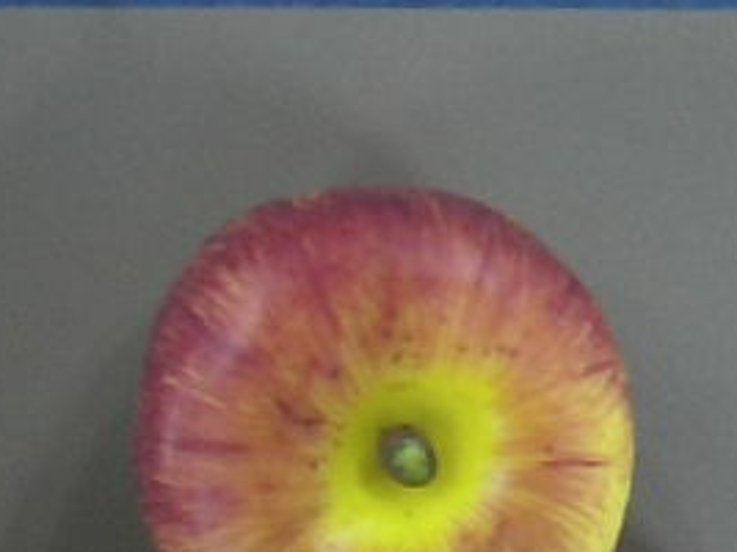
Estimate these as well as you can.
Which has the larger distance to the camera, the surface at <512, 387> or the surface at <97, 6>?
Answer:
The surface at <97, 6> is the more distant one.
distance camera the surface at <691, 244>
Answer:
Approximately 22.4 cm.
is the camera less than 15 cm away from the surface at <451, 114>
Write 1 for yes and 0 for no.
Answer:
0
